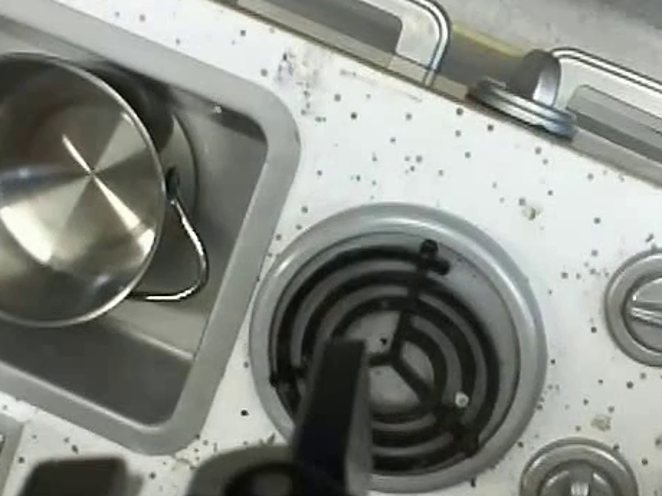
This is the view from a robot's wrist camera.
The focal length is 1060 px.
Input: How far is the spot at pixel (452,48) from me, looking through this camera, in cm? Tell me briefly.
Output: Roughly 59.0 centimetres.
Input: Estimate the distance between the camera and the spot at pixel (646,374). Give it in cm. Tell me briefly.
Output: Around 45.5 centimetres.
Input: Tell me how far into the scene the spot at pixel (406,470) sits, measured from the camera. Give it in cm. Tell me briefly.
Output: Approximately 48.9 centimetres.
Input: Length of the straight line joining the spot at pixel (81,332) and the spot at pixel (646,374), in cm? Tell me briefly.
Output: Approximately 27.9 centimetres.
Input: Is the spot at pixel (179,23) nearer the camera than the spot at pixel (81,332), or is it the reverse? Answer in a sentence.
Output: The spot at pixel (179,23) sits closer.
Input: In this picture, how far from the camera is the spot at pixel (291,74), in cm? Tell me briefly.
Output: Approximately 46.9 centimetres.
